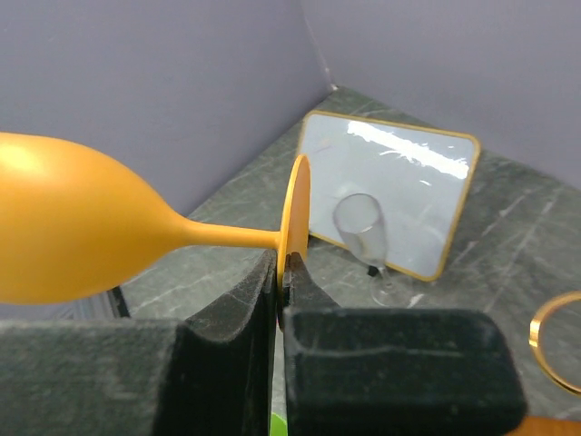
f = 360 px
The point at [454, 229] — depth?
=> approximately 48.8cm
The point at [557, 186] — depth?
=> approximately 53.4cm
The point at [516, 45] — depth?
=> approximately 44.2cm
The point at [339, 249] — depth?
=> approximately 62.2cm
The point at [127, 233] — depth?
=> approximately 14.8cm
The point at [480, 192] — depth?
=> approximately 57.9cm
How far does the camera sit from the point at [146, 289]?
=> approximately 75.3cm
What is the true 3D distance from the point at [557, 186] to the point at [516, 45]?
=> approximately 22.7cm
